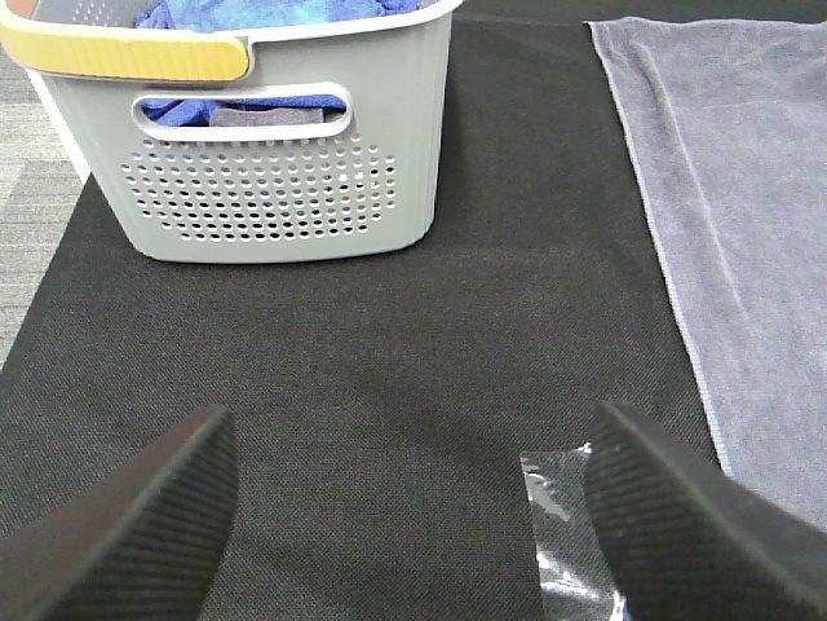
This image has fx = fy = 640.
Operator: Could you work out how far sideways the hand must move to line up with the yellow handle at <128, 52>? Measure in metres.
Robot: 0.135 metres to the left
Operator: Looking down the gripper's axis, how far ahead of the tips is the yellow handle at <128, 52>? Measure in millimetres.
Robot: around 235 millimetres
